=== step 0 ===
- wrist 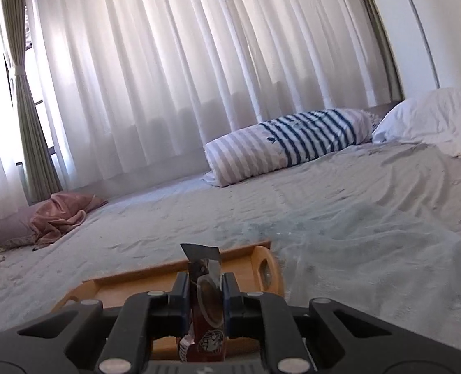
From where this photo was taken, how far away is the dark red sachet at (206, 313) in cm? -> 12.4 cm
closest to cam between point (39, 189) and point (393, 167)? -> point (393, 167)
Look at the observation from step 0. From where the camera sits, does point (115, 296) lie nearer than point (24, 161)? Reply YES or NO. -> YES
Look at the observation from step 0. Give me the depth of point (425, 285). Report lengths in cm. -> 30.6 cm
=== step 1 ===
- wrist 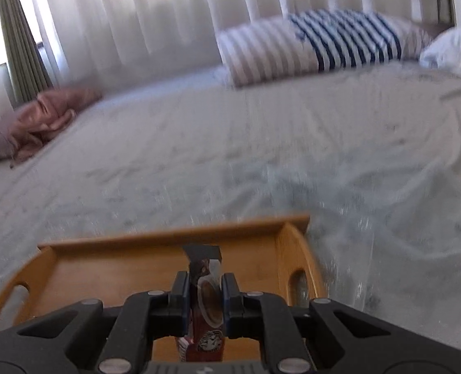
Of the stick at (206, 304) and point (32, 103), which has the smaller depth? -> the stick at (206, 304)
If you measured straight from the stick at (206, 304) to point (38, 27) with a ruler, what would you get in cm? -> 183.3 cm
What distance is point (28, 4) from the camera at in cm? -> 122.3 cm
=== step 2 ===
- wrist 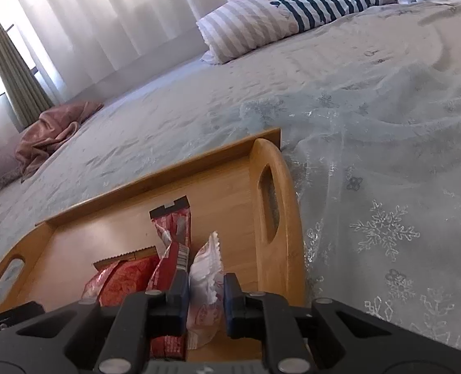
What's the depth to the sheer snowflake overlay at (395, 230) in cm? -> 17.0 cm
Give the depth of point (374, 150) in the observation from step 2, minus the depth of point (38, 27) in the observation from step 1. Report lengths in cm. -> -106.3 cm
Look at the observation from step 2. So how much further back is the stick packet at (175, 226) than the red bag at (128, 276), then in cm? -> 6.5 cm
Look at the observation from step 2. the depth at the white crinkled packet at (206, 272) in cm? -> 13.4 cm
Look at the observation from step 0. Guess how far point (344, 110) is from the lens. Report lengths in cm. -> 147.5 cm
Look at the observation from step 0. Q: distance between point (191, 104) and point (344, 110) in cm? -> 86.3 cm
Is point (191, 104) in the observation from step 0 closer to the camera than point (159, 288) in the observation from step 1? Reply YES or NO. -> NO
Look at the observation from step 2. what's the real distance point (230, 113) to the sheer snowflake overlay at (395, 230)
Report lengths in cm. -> 35.0 cm
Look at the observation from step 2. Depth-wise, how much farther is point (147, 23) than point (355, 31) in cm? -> 66.6 cm
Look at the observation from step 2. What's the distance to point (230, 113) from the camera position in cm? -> 47.4 cm
